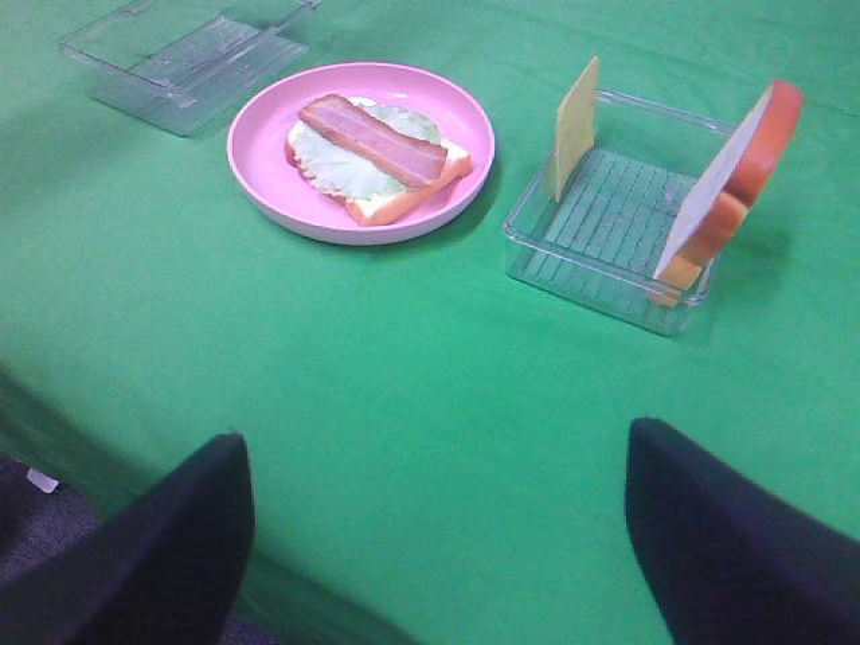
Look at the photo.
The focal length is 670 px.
Input: Please report the distance between the lens and the plate at pixel (x=273, y=184). Report lengths in centimeters.
Output: 51.5 cm
Input: Is the plate at pixel (x=273, y=184) left or right of the robot hand?
Output: Left
